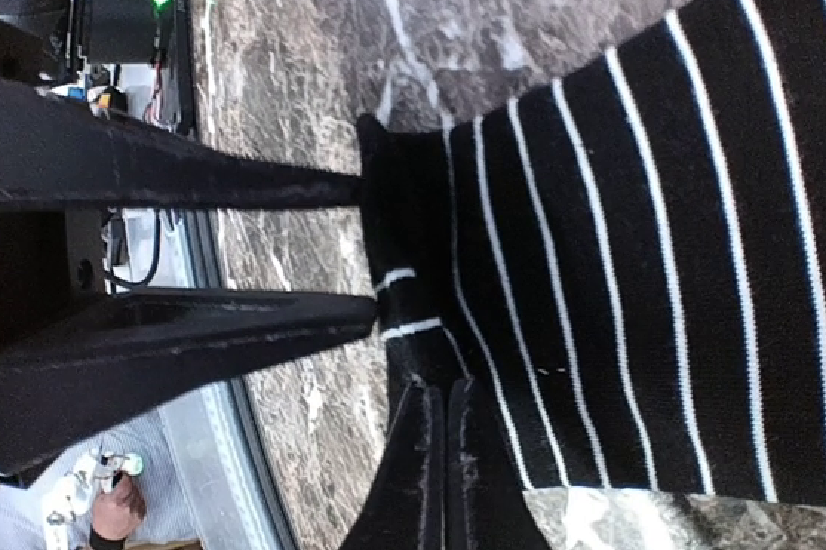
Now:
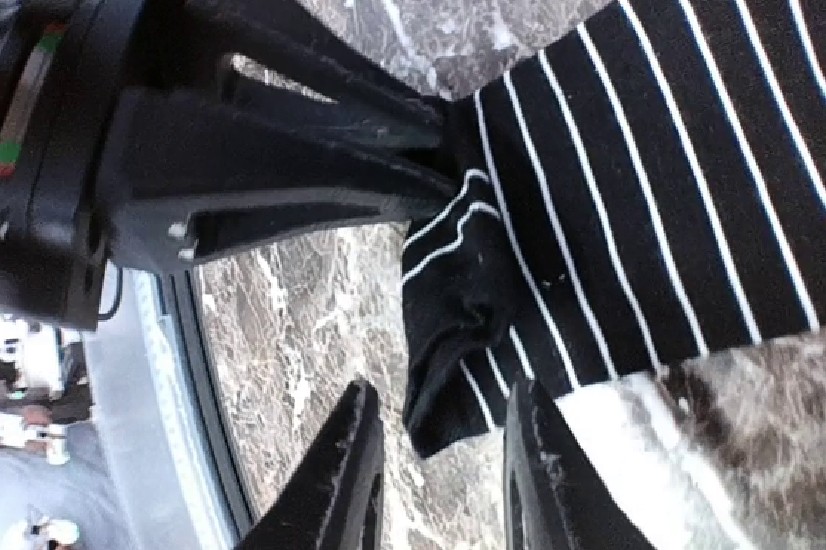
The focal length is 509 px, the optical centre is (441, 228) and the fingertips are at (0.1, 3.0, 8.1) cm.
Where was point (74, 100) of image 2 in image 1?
out of view
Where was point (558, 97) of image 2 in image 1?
[576, 148]
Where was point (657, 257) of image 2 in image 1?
[673, 385]
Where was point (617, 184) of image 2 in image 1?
[640, 280]
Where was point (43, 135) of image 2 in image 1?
out of view
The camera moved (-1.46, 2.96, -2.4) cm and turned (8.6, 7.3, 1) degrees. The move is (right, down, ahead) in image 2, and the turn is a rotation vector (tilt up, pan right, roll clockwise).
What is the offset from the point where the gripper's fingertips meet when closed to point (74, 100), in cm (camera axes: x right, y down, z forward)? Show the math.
Match in image 1: out of view, so can't triangulate
Depth ≈ 6.6 cm
Right of the camera ≈ -5.9 cm
Down from the camera ≈ -2.1 cm
From the fingertips = (right, down, depth) - fingertips = (-5.9, -2.1, 6.6) - (0.1, 3.0, 8.1) = (-6.0, -5.1, -1.5) cm
Would the fingertips close on that exact spot? no
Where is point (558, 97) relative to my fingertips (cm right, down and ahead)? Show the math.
Match in image 1: (576, 148)
Lens distortion: small
Without the rotation = (576, 148) rotated by (-8.6, -7.3, -1) degrees = (506, 224)
Disparity in y = 224 - 97 = 127 px
Pixels from centre = 224 - 228 = -4 px
Depth = (focal length * move down - pixels from centre * move ahead) / disparity = (509 * 2.96 - (-4) * (-2.4)) / 127 = (1506.64 - 9.6) / 127 = 1497.04 / 127 = 11.8 cm
Right of the camera ≈ 2.8 cm
Down from the camera ≈ -3.2 cm
From the fingertips = (right, down, depth) - fingertips = (2.8, -3.2, 11.8) - (0.1, 3.0, 8.1) = (2.7, -6.2, 3.7) cm
Would the fingertips close on that exact spot? no
